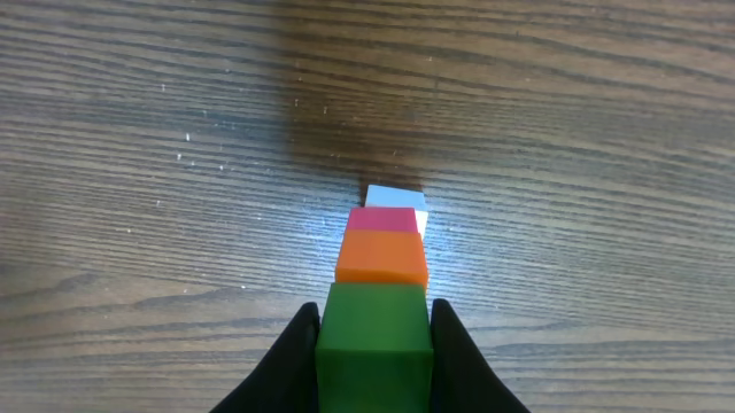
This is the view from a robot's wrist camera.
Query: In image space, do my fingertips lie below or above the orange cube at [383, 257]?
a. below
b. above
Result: a.
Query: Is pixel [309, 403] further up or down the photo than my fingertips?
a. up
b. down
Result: b.
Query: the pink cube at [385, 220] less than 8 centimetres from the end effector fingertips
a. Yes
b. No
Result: a.
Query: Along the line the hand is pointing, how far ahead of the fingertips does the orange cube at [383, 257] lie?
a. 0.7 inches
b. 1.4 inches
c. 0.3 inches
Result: a.
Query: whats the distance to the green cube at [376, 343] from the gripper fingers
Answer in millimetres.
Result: 17 millimetres
